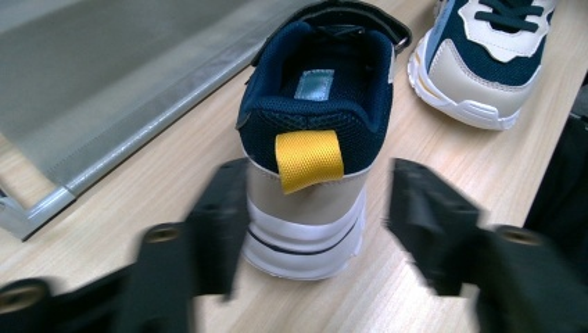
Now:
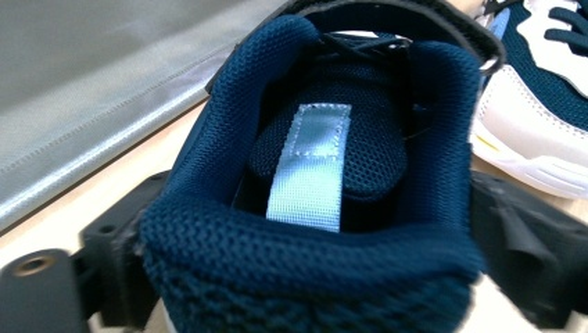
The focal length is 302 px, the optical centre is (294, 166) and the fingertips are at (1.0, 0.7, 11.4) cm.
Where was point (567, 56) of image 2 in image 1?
[488, 30]
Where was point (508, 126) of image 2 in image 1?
[446, 82]
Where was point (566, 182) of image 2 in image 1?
[481, 116]
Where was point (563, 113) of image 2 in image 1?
[478, 70]
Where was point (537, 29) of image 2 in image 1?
[470, 12]
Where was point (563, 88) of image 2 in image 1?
[482, 53]
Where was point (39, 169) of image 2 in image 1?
[138, 122]
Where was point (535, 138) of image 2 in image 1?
[461, 88]
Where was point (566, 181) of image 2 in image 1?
[480, 115]
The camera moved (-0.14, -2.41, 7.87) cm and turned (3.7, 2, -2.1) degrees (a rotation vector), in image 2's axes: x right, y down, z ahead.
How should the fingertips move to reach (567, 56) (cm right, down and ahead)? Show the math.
Match in image 1: (488, 30)
Lens distortion: small
Without the rotation = (488, 30) rotated by (-3.7, -2, 2.1) degrees = (473, 62)
Disparity in x = 473 − 567 = -94 px
Pixels from centre = 473 − 294 = 179 px
Depth = (focal length × move right − pixels from centre × move ahead) / disparity = (302 × (-0.14) − 179 × 7.87) / (-94) = (-42.28 − 1408.73) / (-94) = -1451.01 / (-94) = 15.4 cm
Right of the camera ≈ 14.1 cm
Down from the camera ≈ -5.7 cm
From the fingertips = (right, down, depth) − fingertips = (14.1, -5.7, 15.4) − (1.0, 0.7, 11.4) = (13.1, -6.4, 4.0) cm
Is that point where the fingertips would close? no
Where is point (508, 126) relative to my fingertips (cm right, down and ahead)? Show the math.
Match in image 1: (446, 82)
Lens distortion: small
Without the rotation = (446, 82) rotated by (-3.7, -2, 2.1) degrees = (433, 109)
Disparity in x = 433 − 508 = -75 px
Pixels from centre = 433 − 294 = 139 px
Depth = (focal length × move right − pixels from centre × move ahead) / disparity = (302 × (-0.14) − 139 × 7.87) / (-75) = (-42.28 − 1093.93) / (-75) = -1136.21 / (-75) = 15.1 cm
Right of the camera = (x − centre x) × depth / focal length = (508 − 294) × 15.1 / 302 = 10.7 cm
Down from the camera = (y − centre y) × depth / focal length = (126 − 166) × 15.1 / 302 = -2.0 cm
From the fingertips = (right, down, depth) − fingertips = (10.7, -2.0, 15.1) − (1.0, 0.7, 11.4) = (9.7, -2.7, 3.7) cm
Is that point where the fingertips would close? no
